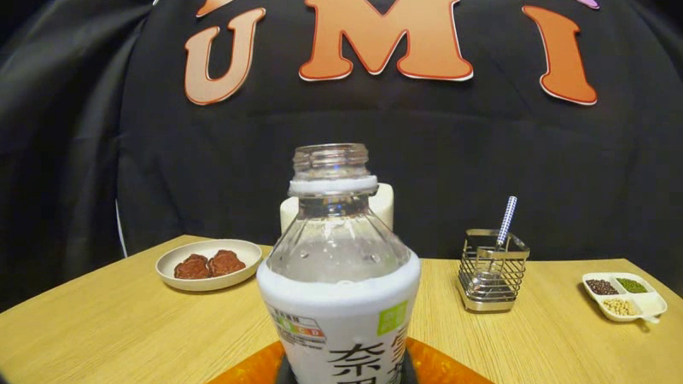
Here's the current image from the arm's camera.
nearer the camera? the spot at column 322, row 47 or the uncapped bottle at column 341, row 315 the uncapped bottle at column 341, row 315
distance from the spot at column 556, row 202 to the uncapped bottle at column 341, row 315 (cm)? roughly 51.5 centimetres
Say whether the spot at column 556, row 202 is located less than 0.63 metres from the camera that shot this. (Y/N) Y
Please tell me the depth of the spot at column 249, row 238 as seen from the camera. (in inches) Roughly 24.1 inches.
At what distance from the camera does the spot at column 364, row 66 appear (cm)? The spot at column 364, row 66 sits about 47.3 centimetres away.
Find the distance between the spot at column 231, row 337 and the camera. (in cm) Depth: 24.7 centimetres.
